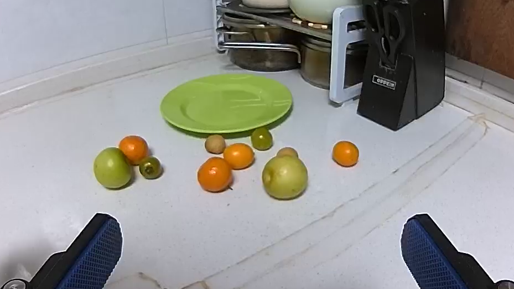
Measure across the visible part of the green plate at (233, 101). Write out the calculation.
Real size: about 22.0 cm
Opposite edges: (160, 107), (292, 100)
Apparent size = sqrt((292 - 160)^2 + (107 - 100)^2) = 132 px
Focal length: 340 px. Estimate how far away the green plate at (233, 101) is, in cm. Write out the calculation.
Distance = focal length * real size / apparent size = 340 * 22.0 / 132 = 56.7 cm
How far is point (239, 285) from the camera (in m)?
0.275
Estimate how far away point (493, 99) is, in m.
0.506
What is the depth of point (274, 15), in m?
0.661
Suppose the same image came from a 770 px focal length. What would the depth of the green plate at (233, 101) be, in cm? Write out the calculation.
Distance = focal length * real size / apparent size = 770 * 22.0 / 132 = 128.3 cm
